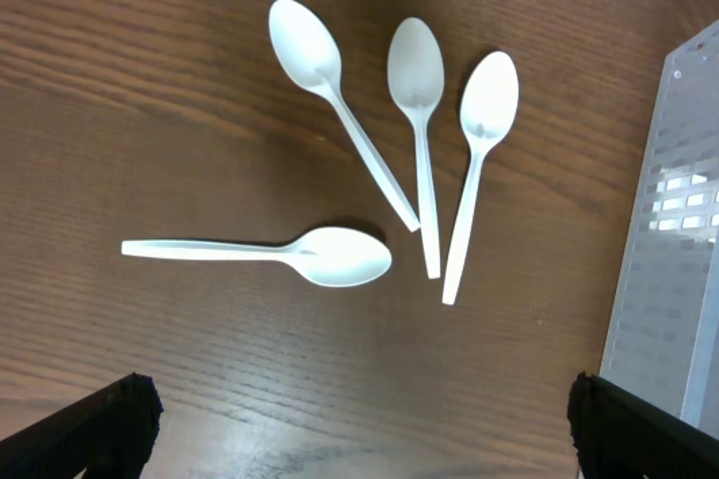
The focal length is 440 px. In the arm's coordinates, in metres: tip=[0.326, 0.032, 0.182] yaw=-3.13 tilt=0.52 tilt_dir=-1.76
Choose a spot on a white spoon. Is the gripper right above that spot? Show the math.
White spoon: pixel (339, 257)
Spot straight below the gripper: (323, 310)
Error right in the picture ≈ 0.009 m
Error up in the picture ≈ 0.035 m
Picture right, in the arm's axes = (cos(yaw), sin(yaw)) = (cos(-3.13), sin(-3.13)) = (-1.000, -0.012)
Picture up, in the arm's axes = (-sin(yaw), cos(yaw)) = (0.012, -1.000)
Move = error right × picture right + error up × picture up = 0.009 × (-1.000, -0.012) + 0.035 × (0.012, -1.000) = (-0.009, -0.035) m
New position = tip + move = (0.326, 0.032) + (-0.009, -0.035) = (0.317, -0.003) m
Length of the move = √((-0.009)² + (-0.035)²) = 0.036 m
Lined up (within 0.02 m)? 0.036 ≥ 0.02, so no
